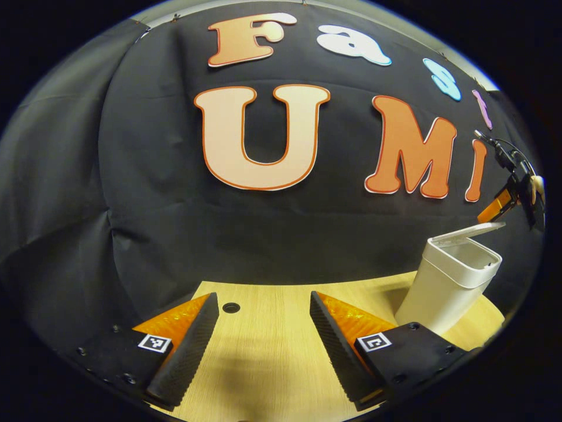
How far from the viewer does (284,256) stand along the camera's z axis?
1.741 feet

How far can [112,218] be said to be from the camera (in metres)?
0.325

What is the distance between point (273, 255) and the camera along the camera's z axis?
52.7cm

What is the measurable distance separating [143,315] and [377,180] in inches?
32.39

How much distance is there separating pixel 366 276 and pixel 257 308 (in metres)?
0.397

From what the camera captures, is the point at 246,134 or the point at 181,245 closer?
the point at 246,134

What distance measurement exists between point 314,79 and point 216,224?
482 mm

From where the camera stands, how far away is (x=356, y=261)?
55.5 centimetres

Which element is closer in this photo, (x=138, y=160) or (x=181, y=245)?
(x=138, y=160)

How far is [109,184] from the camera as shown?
30.4cm

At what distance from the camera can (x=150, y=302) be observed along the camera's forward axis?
40.5 cm

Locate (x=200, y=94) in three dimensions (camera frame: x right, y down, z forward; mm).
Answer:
(-176, -309, 323)

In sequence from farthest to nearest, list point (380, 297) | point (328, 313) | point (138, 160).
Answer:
point (380, 297) > point (138, 160) > point (328, 313)

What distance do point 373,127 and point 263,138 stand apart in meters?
0.274

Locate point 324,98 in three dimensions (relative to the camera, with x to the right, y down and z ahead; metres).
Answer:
(0.106, -0.289, 0.346)

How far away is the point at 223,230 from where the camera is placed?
1.574 feet

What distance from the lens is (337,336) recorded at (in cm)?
7.9
